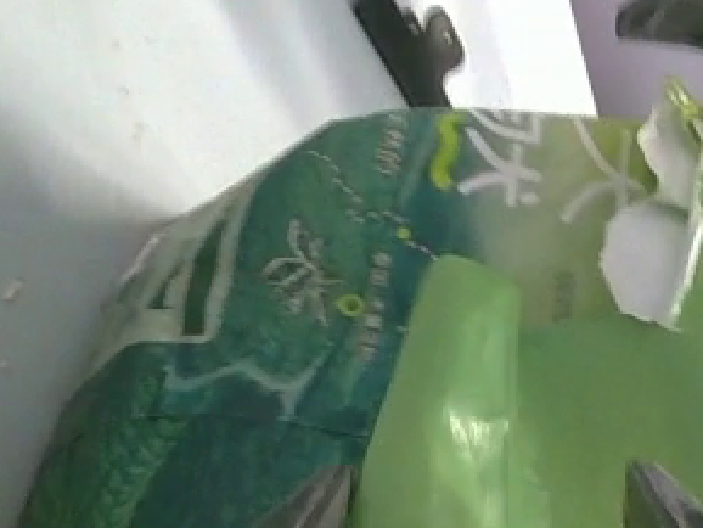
When you look at this picture and think about how far things are from the camera, which would you say is nearer, the spot at pixel (387, 349) or the spot at pixel (426, 3)?
the spot at pixel (387, 349)

The spot at pixel (434, 188) and the spot at pixel (152, 215): which one is nearer to the camera?
the spot at pixel (434, 188)

How far is the spot at pixel (220, 261) from where the picture was taken? Roughly is fine.
9 inches

Quick one: depth of the spot at pixel (334, 324)? Roughly is fine.
9 inches

In this picture, how far from the camera is the spot at pixel (502, 191)? Roughly is fine.
9 inches

How far is the spot at pixel (152, 215) away from the spot at pixel (426, 3)? Roughly is fine.
10 inches

